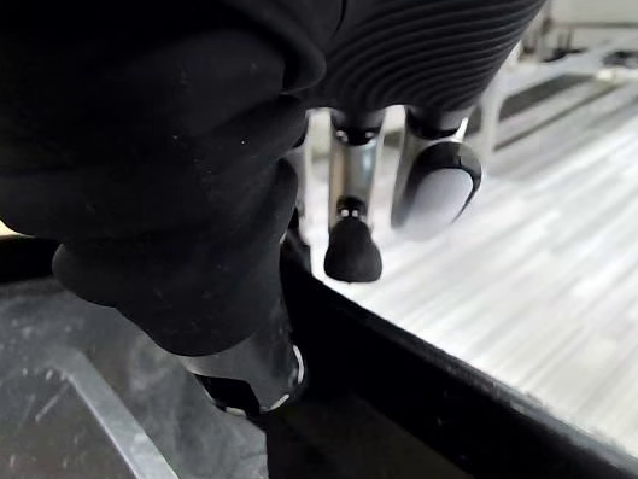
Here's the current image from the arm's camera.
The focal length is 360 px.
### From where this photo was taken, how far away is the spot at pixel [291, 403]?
About 10.7 cm

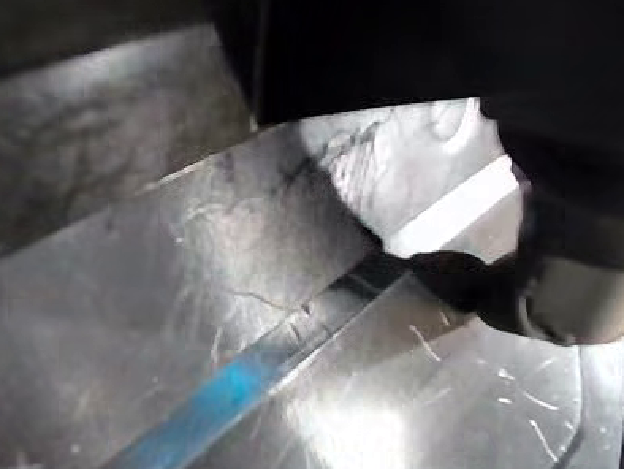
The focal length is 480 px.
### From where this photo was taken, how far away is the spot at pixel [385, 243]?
About 9.7 cm

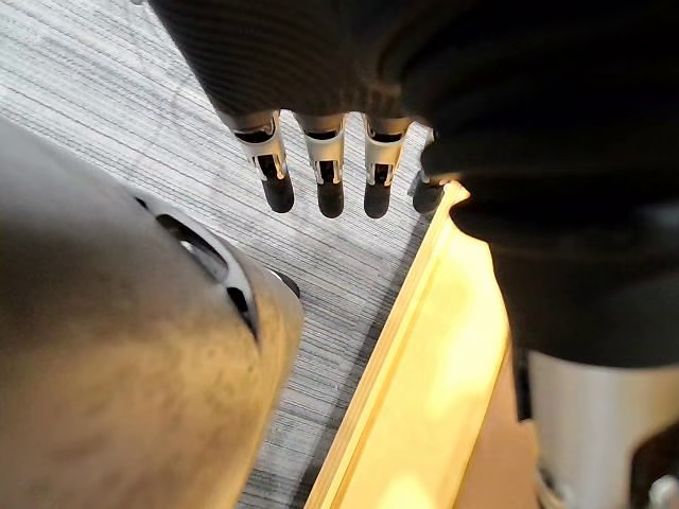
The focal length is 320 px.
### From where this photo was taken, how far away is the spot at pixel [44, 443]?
About 4.7 cm

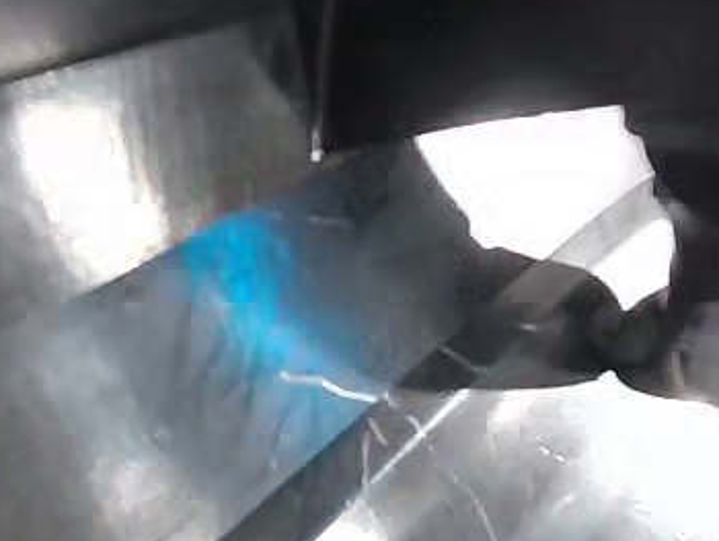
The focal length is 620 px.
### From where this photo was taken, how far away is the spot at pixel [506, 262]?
About 9.8 cm

